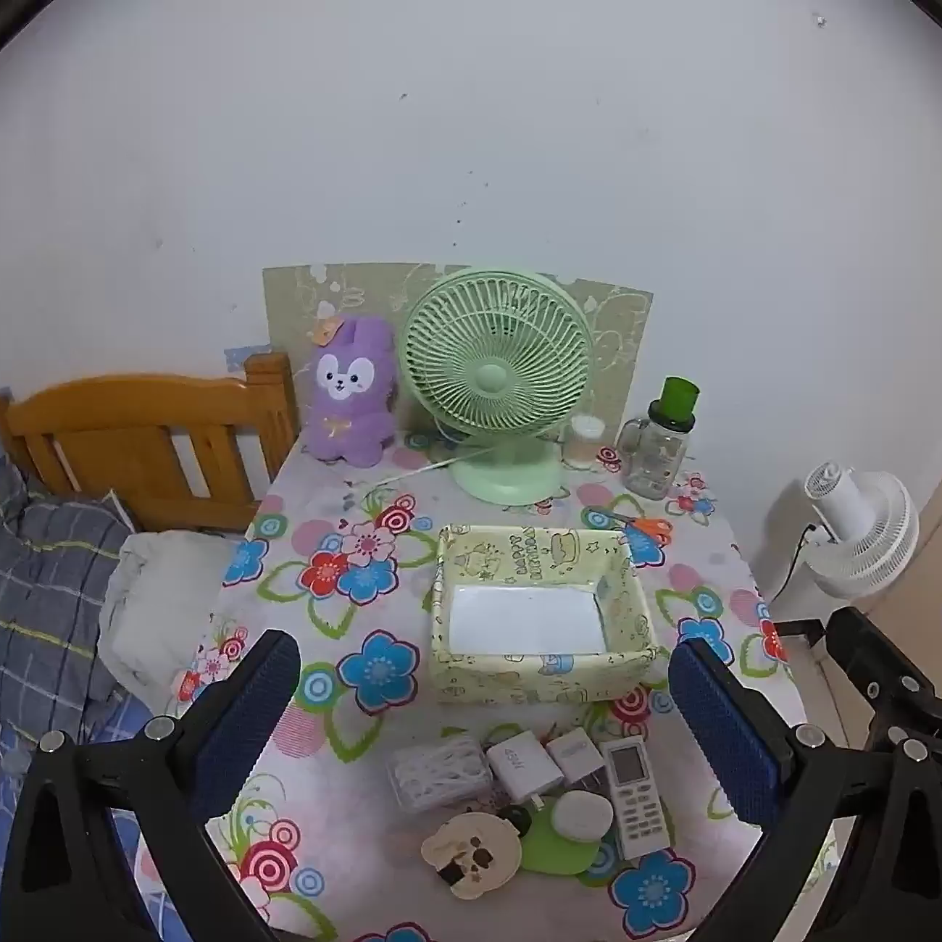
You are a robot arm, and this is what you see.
Toward the yellow-green patterned box at pixel [474, 554], does the green desk fan at pixel [494, 348] need to move up or down in the image?
(A) down (B) up
(A)
choose one, left or right: which side of the green desk fan at pixel [494, 348] is the purple plush toy at pixel [349, 420] on in the picture?
(A) left (B) right
(A)
is a 17 inches opening between the fingers wide enough for the green desk fan at pixel [494, 348]?
(A) Yes (B) No
(A)
Where the yellow-green patterned box at pixel [474, 554] currently is, that's where the purple plush toy at pixel [349, 420] should go; what's the move in the camera's left/right, up/down and forward/back directions?
(A) 7.2 inches left; 6.9 inches down; 5.9 inches back (B) 7.2 inches right; 6.9 inches up; 5.9 inches back (C) 7.2 inches right; 6.9 inches down; 5.9 inches back (D) 7.2 inches left; 6.9 inches up; 5.9 inches back
(C)
